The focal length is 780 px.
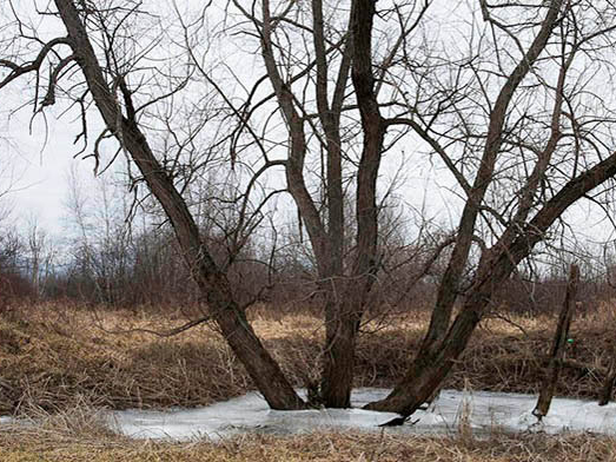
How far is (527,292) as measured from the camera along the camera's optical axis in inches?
286

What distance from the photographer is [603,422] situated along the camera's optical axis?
8623mm

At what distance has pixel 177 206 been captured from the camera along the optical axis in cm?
804

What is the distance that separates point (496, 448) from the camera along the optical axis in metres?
6.19

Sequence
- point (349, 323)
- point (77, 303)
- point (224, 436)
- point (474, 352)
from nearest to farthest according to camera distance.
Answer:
point (224, 436) < point (349, 323) < point (474, 352) < point (77, 303)

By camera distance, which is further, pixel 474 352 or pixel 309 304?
pixel 474 352

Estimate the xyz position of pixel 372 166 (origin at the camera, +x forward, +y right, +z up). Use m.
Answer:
(8.08, 0.67, 0.67)

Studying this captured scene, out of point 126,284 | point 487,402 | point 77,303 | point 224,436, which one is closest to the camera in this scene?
point 224,436

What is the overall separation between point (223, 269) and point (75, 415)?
6.63 ft

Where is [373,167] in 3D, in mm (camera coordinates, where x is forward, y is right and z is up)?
(8100, 688, 656)

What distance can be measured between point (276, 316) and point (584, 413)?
5958mm

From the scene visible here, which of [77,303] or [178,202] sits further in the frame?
[77,303]

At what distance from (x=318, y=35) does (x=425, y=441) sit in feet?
14.7

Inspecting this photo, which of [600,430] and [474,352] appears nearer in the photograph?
[600,430]

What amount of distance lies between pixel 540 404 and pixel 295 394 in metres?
2.58

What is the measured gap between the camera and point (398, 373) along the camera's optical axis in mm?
12292

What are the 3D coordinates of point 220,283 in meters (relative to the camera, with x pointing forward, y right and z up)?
(8.05, -0.89, -0.54)

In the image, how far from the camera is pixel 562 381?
37.8 ft

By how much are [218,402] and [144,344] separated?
5.53 ft

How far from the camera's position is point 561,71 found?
304 inches

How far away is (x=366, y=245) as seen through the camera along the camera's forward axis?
797cm

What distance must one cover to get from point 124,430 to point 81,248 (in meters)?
21.1

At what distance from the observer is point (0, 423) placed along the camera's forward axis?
723 centimetres
